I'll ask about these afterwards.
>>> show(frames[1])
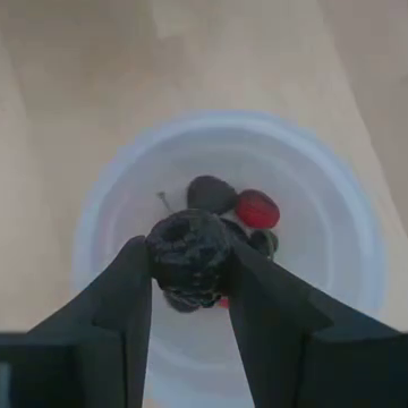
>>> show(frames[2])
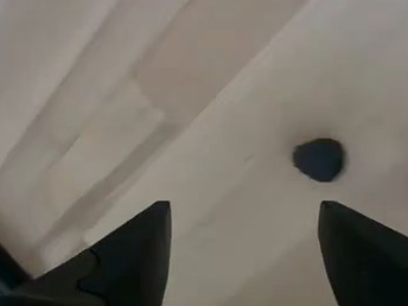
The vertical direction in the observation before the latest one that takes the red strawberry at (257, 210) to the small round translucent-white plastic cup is up.
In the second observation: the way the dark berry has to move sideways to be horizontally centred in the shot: left.
